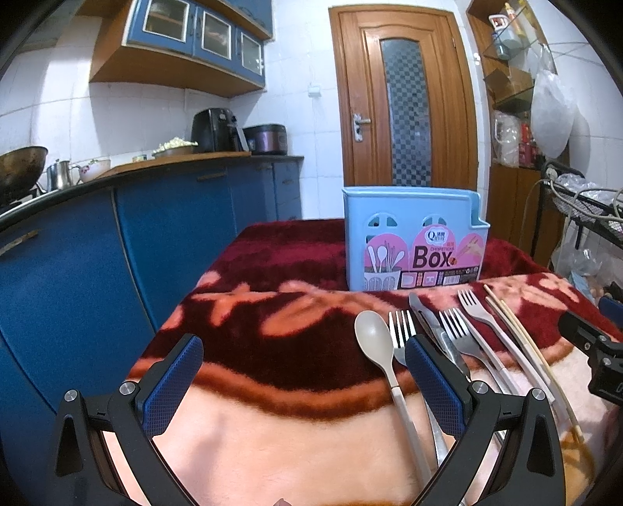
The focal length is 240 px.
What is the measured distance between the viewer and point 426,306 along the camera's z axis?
0.735 feet

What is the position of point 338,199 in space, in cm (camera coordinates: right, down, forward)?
(20.8, -43.2, 151.0)

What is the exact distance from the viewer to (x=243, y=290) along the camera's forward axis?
0.31 meters

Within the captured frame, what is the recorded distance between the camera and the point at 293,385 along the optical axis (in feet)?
0.51

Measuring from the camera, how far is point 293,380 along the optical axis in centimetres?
15.8

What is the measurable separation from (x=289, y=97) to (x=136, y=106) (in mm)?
960

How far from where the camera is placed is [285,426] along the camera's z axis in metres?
0.12

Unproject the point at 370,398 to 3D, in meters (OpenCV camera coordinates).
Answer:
(0.042, 0.088, 0.138)

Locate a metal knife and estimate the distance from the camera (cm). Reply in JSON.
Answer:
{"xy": [428, 318], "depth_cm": 19.8}

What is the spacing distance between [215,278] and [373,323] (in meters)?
0.23

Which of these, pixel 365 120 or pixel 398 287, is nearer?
pixel 398 287

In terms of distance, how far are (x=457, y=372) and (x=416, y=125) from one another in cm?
153.3

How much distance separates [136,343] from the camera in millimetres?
485

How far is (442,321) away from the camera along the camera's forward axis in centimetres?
19.6

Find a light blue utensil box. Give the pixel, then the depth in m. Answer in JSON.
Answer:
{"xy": [414, 237], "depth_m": 0.240}

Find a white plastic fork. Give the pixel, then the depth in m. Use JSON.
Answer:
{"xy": [472, 307], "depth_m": 0.209}

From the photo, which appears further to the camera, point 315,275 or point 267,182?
point 267,182

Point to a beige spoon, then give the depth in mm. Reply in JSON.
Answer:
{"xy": [375, 341], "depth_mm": 177}

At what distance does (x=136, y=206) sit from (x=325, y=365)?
0.56 m

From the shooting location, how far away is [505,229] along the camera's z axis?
86.9cm

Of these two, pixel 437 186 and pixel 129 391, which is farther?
pixel 437 186
